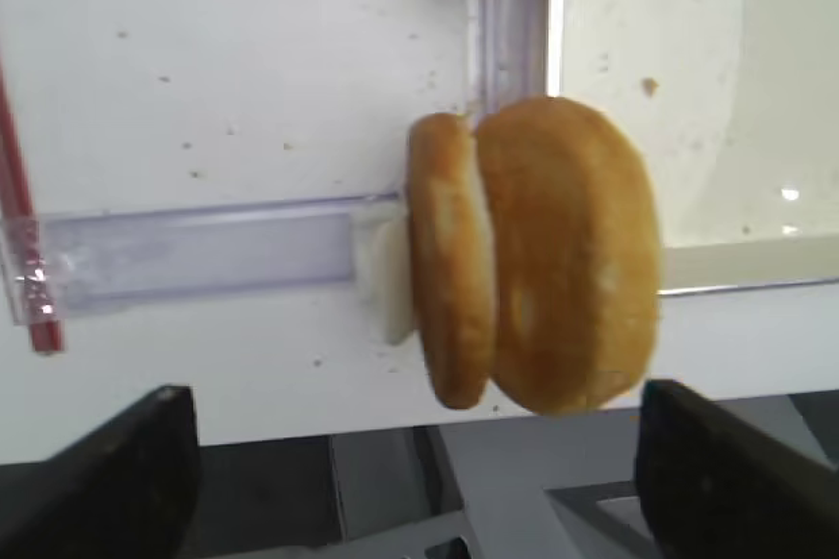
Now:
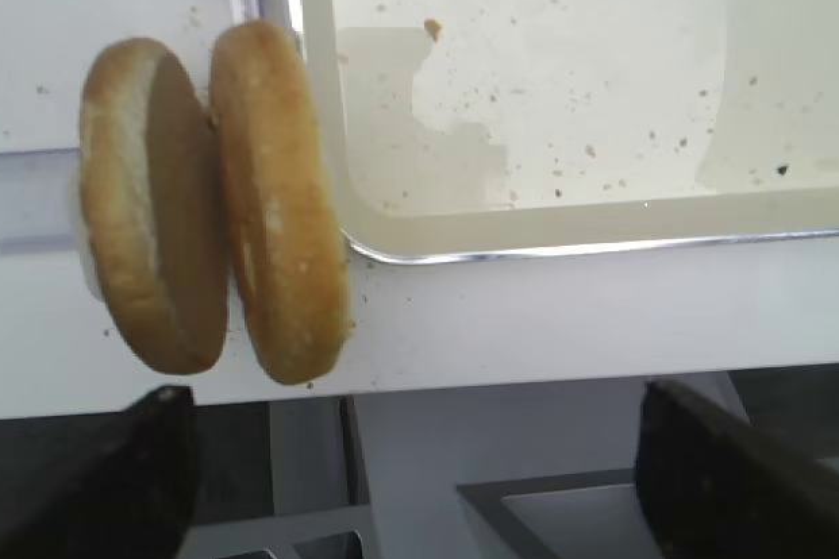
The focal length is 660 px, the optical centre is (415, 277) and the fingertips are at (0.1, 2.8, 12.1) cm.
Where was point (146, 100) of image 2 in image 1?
[479, 176]
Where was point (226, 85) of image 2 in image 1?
[528, 158]
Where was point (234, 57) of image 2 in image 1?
[565, 138]
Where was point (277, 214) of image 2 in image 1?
[613, 276]
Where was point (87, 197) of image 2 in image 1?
[450, 265]
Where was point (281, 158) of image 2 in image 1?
[623, 230]
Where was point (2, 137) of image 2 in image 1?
[243, 189]
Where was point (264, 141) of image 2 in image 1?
[608, 214]
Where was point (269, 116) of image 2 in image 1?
[613, 194]
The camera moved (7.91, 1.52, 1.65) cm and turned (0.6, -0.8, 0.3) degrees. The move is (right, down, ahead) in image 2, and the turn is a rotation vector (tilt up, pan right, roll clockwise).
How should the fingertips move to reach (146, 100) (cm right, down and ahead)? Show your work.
Match in image 1: (479, 176)
Lens distortion: small
Without the rotation = (479, 176) rotated by (-0.6, 0.8, -0.3) degrees = (488, 183)
Shift in x = 488 - 146 = 342 px
Pixels from centre = 488 - 415 = 73 px
Depth = (focal length * move right - pixels from centre * move ahead) / shift = (660 * 7.91 - 73 * 1.65) / 342 = (5220.6 - 120.45) / 342 = 5100.15 / 342 = 14.9 cm
Right of the camera = (x - centre x) * depth / focal length = (146 - 415) * 14.9 / 660 = -6.1 cm
Down from the camera = (y - centre y) * depth / focal length = (100 - 277) * 14.9 / 660 = -4.0 cm
From the fingertips = (right, down, depth) - fingertips = (-6.1, -4.0, 14.9) - (0.1, 2.8, 12.1) = (-6.2, -6.8, 2.8) cm
Between the fingers? no
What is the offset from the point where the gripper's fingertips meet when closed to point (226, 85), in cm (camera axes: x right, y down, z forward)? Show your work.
Match in image 1: (528, 158)
Lens distortion: small
Without the rotation = (528, 158) rotated by (-0.6, 0.8, -0.3) degrees = (537, 164)
Shift in x = 537 - 226 = 311 px
Pixels from centre = 537 - 415 = 122 px
Depth = (focal length * move right - pixels from centre * move ahead) / shift = (660 * 7.91 - 122 * 1.65) / 311 = (5220.6 - 201.3) / 311 = 5019.3 / 311 = 16.1 cm
Right of the camera = (x - centre x) * depth / focal length = (226 - 415) * 16.1 / 660 = -4.6 cm
Down from the camera = (y - centre y) * depth / focal length = (85 - 277) * 16.1 / 660 = -4.7 cm
From the fingertips = (right, down, depth) - fingertips = (-4.6, -4.7, 16.1) - (0.1, 2.8, 12.1) = (-4.7, -7.5, 4.0) cm
Between the fingers? no
